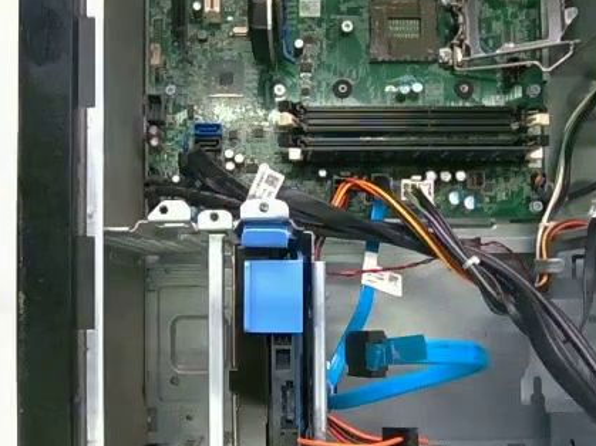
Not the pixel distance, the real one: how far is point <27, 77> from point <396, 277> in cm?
roughly 19.9 centimetres

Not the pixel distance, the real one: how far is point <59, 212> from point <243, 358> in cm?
roughly 8.1 centimetres

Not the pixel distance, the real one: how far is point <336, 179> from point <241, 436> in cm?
roughly 16.8 centimetres

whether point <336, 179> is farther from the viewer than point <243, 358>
yes

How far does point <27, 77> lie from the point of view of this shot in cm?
roughly 19.0 centimetres

